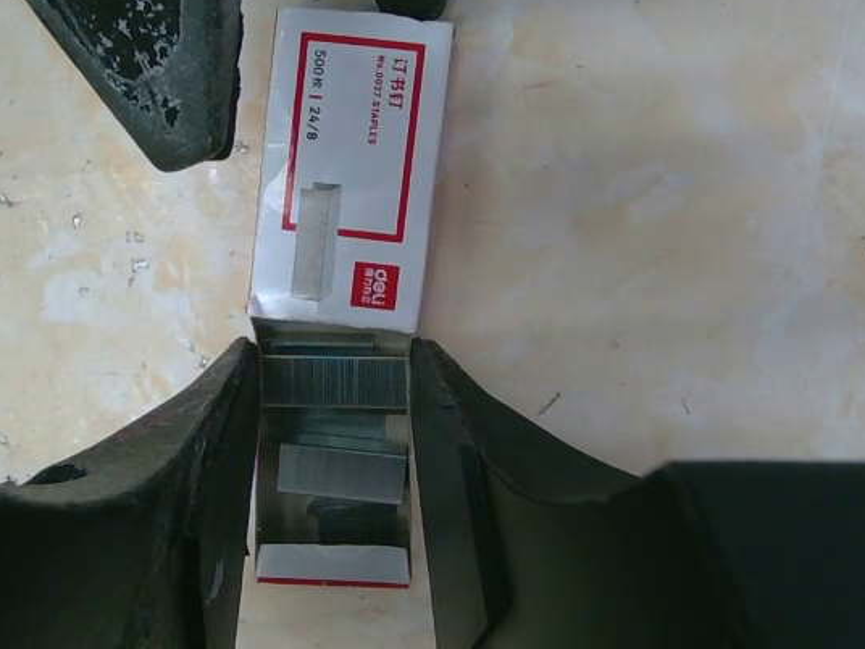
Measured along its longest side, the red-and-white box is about sixty-seven millimetres.
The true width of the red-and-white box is thirty-eight millimetres.
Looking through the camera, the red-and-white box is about one hundred thirty-six millimetres away.
